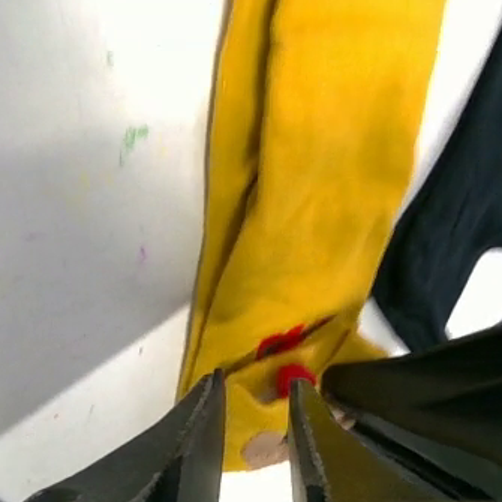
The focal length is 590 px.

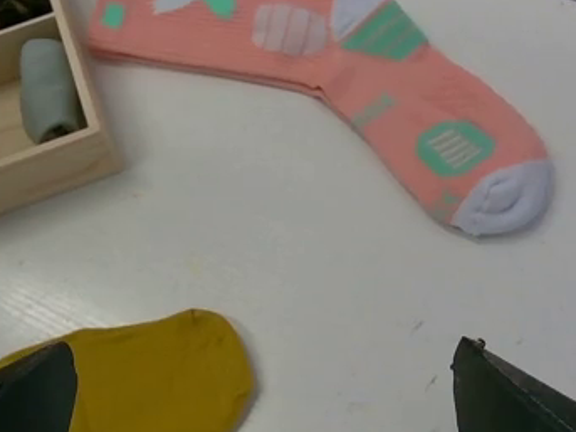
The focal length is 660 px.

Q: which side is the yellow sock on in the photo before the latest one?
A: Right
